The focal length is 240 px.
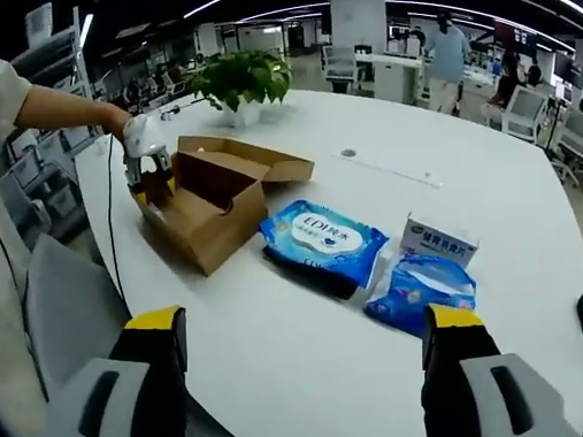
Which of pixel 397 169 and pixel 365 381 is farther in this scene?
pixel 397 169

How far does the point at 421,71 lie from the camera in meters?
2.331

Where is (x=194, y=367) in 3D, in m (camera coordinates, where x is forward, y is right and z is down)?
(0.253, -0.126, 0.194)

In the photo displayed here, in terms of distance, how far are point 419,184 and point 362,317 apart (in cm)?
33.4

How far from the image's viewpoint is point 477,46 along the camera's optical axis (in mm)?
3097

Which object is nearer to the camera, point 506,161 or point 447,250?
point 447,250

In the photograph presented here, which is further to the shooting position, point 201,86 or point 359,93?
point 359,93

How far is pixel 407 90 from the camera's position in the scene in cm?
263.3

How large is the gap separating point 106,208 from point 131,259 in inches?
11.50

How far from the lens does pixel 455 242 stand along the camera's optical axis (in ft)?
0.919

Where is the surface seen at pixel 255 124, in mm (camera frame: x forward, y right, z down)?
(844, -135, -345)

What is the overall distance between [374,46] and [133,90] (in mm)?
5862

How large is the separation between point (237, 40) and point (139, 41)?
261.0 cm

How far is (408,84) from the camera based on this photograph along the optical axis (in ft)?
8.524

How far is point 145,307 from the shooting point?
0.322 meters

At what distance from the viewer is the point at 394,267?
10.96 inches

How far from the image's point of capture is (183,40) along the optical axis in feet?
14.752

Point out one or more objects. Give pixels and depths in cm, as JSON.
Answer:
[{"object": "potted plant", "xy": [239, 76], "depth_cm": 68.5}, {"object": "blue soft wipes pack", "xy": [323, 238], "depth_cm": 33.7}, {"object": "round table", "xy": [394, 162], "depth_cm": 55.0}, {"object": "small white carton", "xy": [442, 239], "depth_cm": 29.6}]
